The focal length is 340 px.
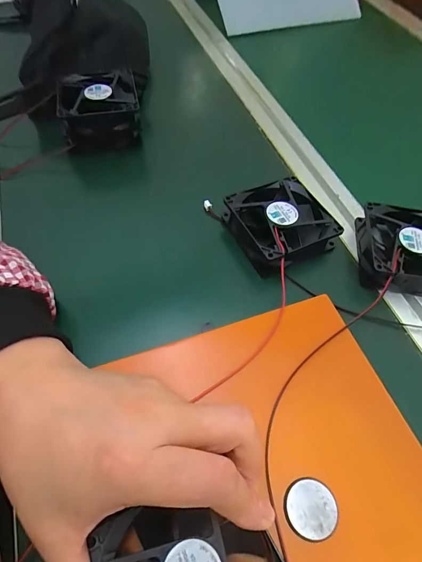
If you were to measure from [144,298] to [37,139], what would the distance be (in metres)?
0.277

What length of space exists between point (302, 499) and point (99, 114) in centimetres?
36.7

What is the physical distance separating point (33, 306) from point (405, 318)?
284 millimetres

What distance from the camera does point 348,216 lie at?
0.343 m

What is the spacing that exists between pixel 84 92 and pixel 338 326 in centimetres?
34.0

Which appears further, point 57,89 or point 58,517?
point 57,89

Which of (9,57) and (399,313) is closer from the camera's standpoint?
(399,313)

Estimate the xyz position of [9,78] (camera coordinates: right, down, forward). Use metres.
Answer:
(-0.385, -0.388, 0.659)

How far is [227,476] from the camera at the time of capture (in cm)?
14.6

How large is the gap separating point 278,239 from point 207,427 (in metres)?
0.178

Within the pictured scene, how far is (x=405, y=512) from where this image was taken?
19.8 centimetres

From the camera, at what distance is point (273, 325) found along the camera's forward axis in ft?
0.829

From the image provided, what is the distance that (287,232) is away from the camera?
0.995 feet

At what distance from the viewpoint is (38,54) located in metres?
0.393

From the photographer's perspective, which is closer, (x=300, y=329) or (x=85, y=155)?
(x=300, y=329)

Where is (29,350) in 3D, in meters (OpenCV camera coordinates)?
(-0.102, 0.039, 0.194)

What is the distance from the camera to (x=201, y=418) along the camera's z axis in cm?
16.1

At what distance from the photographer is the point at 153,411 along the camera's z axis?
0.159 meters

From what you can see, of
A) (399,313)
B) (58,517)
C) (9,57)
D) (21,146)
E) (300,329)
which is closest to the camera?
(58,517)

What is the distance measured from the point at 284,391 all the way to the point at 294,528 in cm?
7.2

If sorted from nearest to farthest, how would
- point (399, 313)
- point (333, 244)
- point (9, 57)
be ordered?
point (399, 313) → point (333, 244) → point (9, 57)

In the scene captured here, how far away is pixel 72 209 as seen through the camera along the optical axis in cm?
44.0

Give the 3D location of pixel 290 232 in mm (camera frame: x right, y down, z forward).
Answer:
(70, -43, 304)
